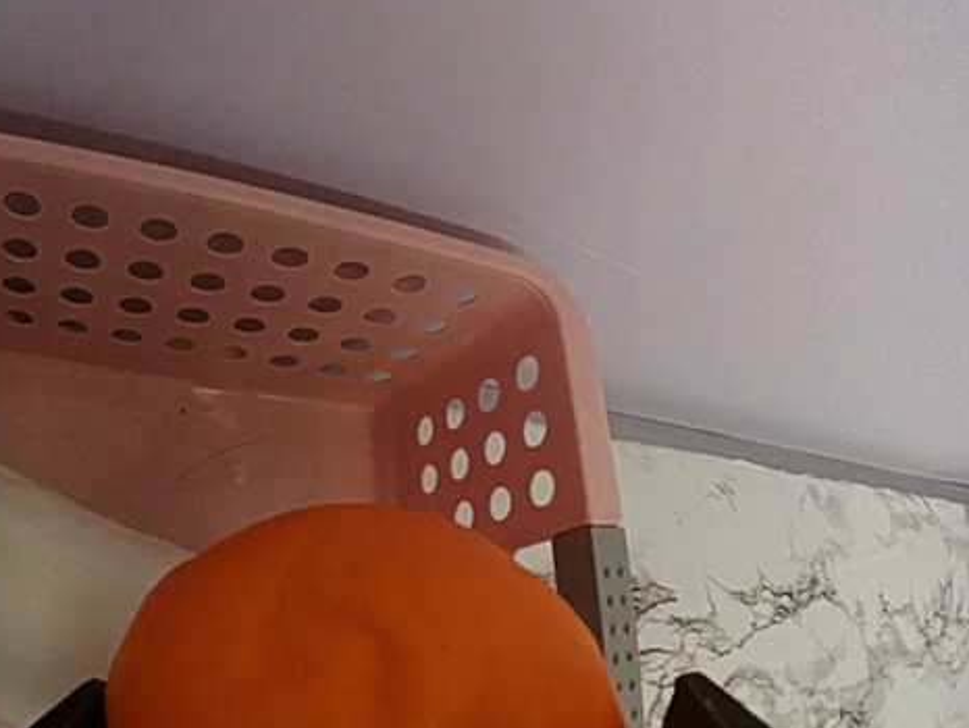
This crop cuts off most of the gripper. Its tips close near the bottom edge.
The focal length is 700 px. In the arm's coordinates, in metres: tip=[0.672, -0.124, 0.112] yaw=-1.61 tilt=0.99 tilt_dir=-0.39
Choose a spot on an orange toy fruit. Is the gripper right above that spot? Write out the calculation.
Orange toy fruit: pixel (354, 677)
Where the gripper would land: (394, 724)
Gap right in the image ≈ -0.015 m
Gap up in the image ≈ 0.006 m
Image right, in the arm's axes = (cos(yaw), sin(yaw)) = (cos(-1.61), sin(-1.61)) = (-0.039, -0.999)
Image up, in the arm's axes = (-sin(yaw), cos(yaw)) = (0.999, -0.039)
Move = gap right × image right + gap up × image up = -0.015 × (-0.039, -0.999) + 0.006 × (0.999, -0.039) = (0.007, 0.015) m
New position = tip + move = (0.672, -0.124) + (0.007, 0.015) = (0.679, -0.109) m
Length of the move = √(0.007² + 0.015²) = 0.017 m
Lined up (within 0.02 m)? 0.017 < 0.02, so yes
